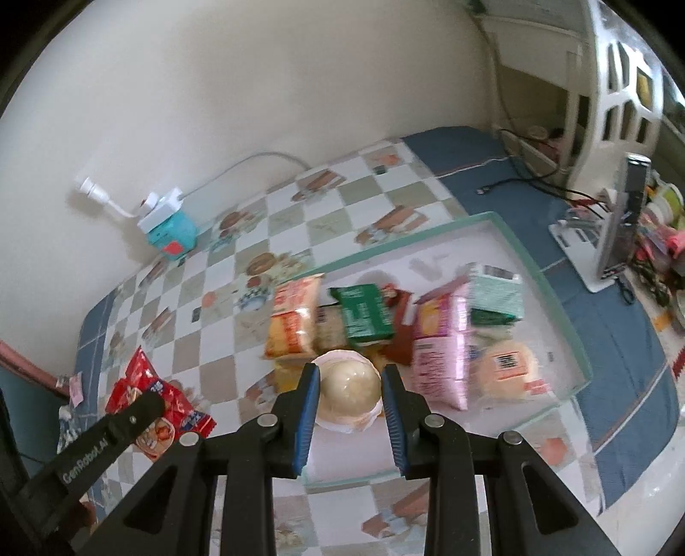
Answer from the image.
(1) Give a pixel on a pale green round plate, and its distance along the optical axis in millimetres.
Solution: Pale green round plate not visible
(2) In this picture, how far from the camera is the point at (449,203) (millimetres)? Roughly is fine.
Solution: 341 millimetres
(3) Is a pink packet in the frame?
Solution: Yes
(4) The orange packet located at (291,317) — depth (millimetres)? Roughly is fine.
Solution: 246 millimetres
